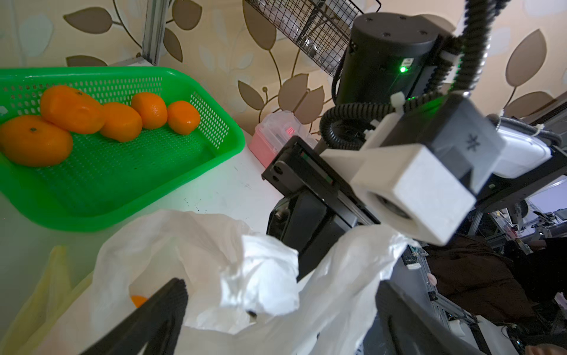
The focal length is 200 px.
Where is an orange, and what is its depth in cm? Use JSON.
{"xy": [69, 109], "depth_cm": 30.9}
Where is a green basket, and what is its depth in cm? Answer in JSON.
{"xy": [81, 195], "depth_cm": 32.6}
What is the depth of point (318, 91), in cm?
62.1
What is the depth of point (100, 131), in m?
0.38
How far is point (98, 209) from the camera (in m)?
0.33
